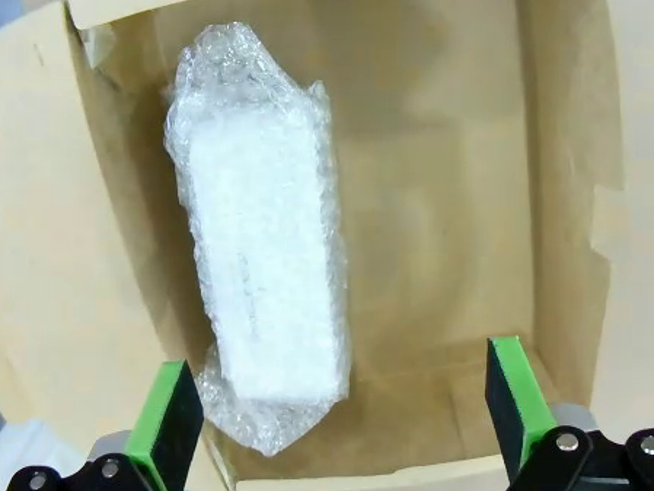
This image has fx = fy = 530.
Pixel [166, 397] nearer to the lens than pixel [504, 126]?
Yes.
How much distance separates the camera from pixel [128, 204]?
7.8 in.
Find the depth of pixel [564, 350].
10.0 in.
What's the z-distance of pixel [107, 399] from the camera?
9.6 in.
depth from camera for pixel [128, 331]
8.5 in.
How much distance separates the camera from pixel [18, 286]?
9.2 in.
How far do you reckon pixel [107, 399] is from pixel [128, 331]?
2.2 in.
